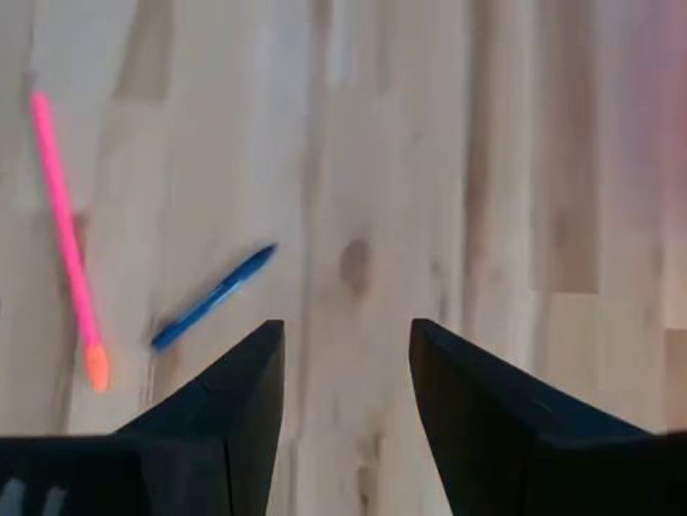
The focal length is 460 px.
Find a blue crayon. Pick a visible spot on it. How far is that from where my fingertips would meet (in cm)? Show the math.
Where the fingertips would meet: pixel (354, 338), depth ≈ 10.9 cm
Blue crayon: pixel (212, 298), depth ≈ 26.6 cm
Ahead = object depth - fingertip depth = 26.6 - 10.9 = 15.7 cm
Right of the fingertips ≈ -6.6 cm
Down from the fingertips ≈ 0.4 cm
Distance = √(ahead² + right² + down²) = √(15.7² + (-6.6)² + 0.4²) = 17.0 cm
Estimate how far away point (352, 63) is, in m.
0.289
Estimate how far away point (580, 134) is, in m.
0.297
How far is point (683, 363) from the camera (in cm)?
28.8
